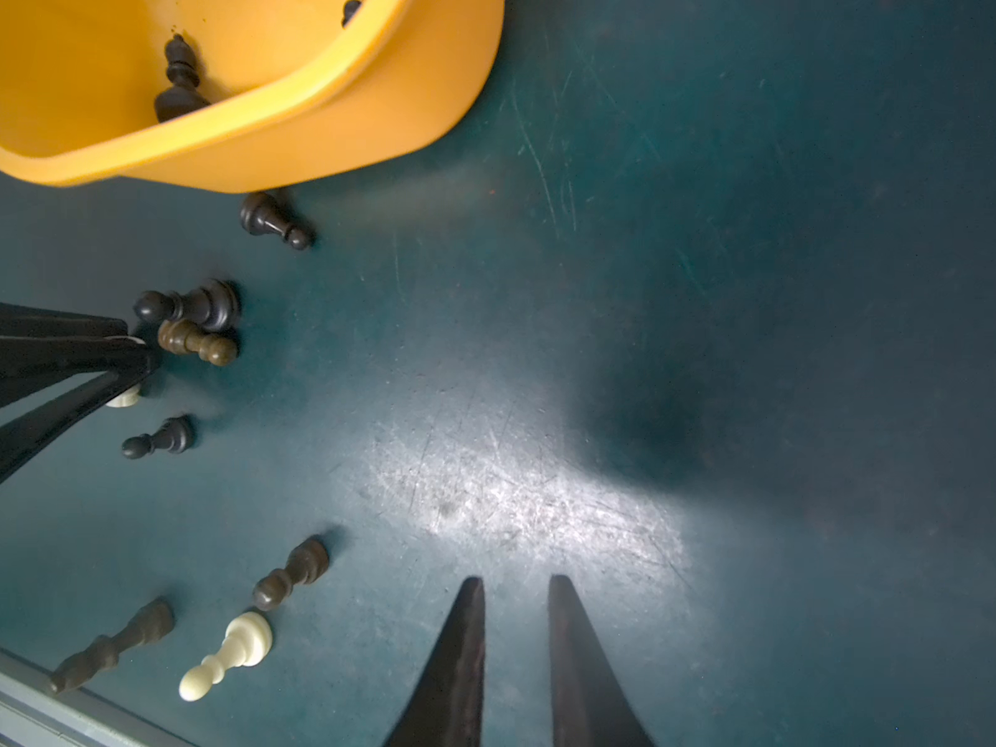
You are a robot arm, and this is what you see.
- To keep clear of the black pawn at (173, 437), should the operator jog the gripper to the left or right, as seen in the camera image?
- Right
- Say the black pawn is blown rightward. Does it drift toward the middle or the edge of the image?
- The middle
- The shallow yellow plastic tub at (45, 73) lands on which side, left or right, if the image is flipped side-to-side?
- Right
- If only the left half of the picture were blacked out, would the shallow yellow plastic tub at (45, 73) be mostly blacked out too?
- Yes
